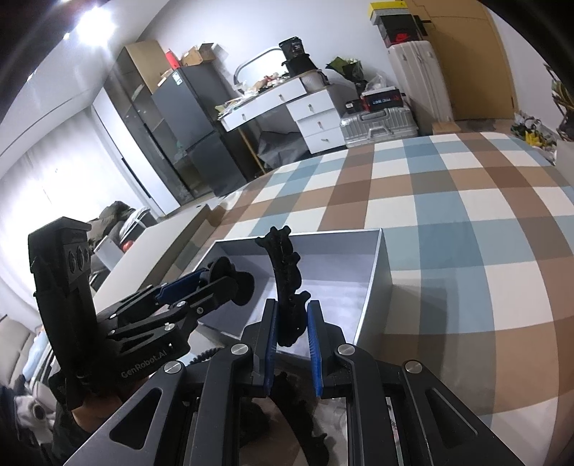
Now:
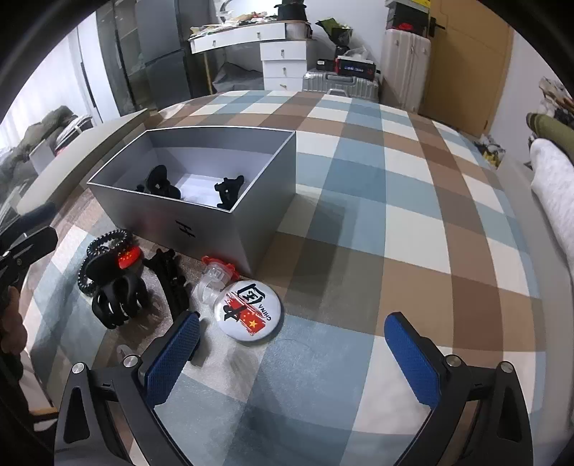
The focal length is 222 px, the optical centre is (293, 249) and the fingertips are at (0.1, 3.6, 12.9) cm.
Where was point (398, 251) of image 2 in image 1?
[506, 319]
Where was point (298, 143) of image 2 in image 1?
[377, 216]
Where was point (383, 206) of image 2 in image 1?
[481, 270]
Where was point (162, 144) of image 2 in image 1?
[239, 253]
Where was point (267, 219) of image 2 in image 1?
[376, 326]
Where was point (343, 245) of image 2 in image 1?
[452, 331]
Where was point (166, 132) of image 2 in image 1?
[240, 243]
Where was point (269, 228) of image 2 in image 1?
[378, 332]
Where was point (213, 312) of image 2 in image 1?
[339, 430]
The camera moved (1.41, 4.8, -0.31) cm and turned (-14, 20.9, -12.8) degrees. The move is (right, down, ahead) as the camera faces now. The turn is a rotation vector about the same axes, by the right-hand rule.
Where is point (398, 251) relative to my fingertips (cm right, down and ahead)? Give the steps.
Same point in image 1: (506, 319)
Lens distortion: too large to triangulate
Estimated depth ≈ 16.8 cm
Right of the camera ≈ 8.6 cm
Down from the camera ≈ 0.2 cm
From the fingertips = (right, down, depth) - fingertips = (8.6, 0.2, 16.8) - (0.1, 3.6, 12.9) = (8.5, -3.4, 3.9) cm
Between the fingers? no
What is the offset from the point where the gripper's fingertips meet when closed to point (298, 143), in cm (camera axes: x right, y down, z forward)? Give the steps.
Same point in image 1: (377, 216)
Lens distortion: too large to triangulate
Estimated depth ≈ 26.9 cm
Right of the camera ≈ 0.6 cm
Down from the camera ≈ -14.0 cm
From the fingertips = (right, down, depth) - fingertips = (0.6, -14.0, 26.9) - (0.1, 3.6, 12.9) = (0.5, -17.6, 14.0) cm
Between the fingers? no
